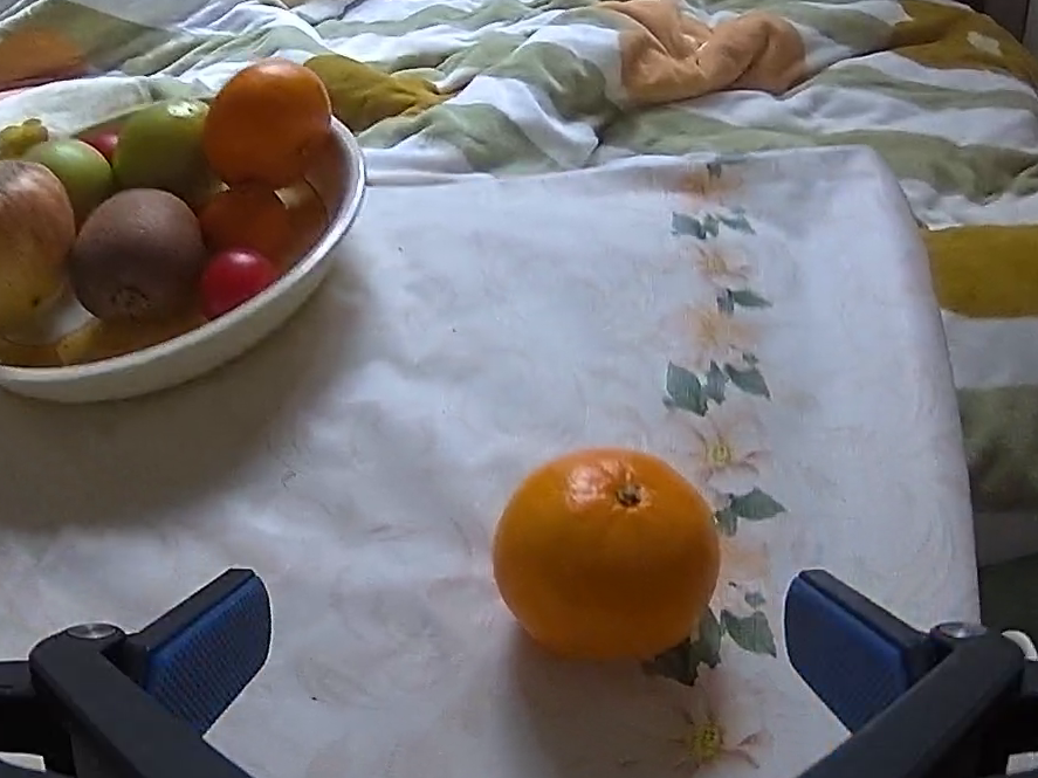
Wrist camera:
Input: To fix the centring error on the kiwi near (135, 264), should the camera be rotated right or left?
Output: left
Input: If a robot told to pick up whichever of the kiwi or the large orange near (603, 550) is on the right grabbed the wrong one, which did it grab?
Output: the kiwi
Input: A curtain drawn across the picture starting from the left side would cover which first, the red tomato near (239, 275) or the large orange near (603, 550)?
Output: the red tomato
